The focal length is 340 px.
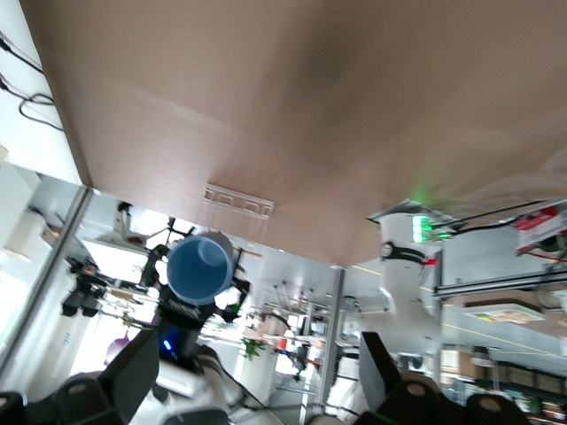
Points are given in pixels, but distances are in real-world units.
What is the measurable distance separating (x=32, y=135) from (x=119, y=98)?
478 millimetres

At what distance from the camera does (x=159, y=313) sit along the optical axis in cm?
46.0

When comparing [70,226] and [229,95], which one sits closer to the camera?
[229,95]

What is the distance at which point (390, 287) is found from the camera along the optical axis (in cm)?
96.3

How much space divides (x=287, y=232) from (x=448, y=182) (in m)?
0.69

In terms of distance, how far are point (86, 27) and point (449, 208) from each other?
950 millimetres

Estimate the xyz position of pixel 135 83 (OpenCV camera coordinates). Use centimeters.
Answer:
(-32.7, -28.3, 73.8)

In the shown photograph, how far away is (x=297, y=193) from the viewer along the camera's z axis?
1.06 metres

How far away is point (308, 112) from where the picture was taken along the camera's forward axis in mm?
714

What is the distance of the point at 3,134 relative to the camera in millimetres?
1095

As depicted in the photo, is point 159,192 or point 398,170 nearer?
point 398,170

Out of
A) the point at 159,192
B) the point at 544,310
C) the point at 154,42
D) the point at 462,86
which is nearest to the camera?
the point at 462,86

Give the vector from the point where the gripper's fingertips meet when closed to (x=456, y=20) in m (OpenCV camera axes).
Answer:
(0.249, -0.329, 0.308)

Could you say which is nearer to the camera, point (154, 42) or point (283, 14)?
point (283, 14)

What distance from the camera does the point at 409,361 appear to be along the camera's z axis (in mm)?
893

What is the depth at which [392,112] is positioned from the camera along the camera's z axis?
0.67m

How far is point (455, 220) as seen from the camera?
1.01m

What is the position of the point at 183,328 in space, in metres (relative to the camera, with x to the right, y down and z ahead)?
(-0.139, 0.158, 0.467)

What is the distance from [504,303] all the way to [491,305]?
7.6cm

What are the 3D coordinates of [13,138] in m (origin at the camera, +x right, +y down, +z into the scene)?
(-0.887, -0.246, 1.107)

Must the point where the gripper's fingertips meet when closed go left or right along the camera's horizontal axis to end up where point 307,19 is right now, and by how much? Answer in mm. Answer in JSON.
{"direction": "right", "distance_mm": 45}

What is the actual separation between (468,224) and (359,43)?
711mm

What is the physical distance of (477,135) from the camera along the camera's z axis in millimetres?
674

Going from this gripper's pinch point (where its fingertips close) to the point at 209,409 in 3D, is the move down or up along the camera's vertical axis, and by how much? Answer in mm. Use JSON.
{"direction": "down", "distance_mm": 198}

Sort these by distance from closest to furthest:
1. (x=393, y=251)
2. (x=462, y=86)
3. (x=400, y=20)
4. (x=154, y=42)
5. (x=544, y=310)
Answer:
(x=400, y=20) < (x=462, y=86) < (x=154, y=42) < (x=393, y=251) < (x=544, y=310)

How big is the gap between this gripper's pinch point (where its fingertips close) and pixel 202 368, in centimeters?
36.3

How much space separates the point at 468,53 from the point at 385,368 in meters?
0.55
